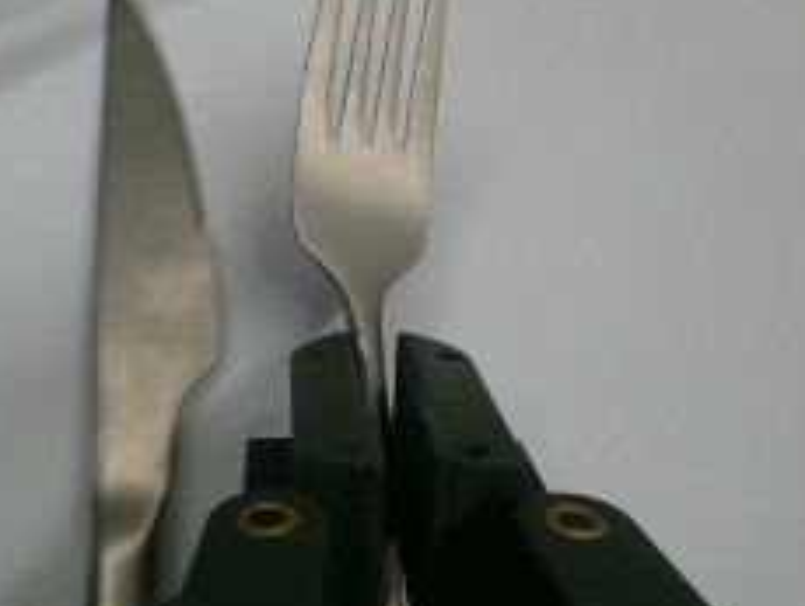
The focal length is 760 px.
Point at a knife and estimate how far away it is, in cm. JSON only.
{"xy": [155, 250], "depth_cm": 13.5}
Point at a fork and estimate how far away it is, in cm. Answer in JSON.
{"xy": [362, 162], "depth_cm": 12.2}
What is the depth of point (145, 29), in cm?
16.4
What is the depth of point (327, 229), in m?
0.12
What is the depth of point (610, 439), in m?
0.13
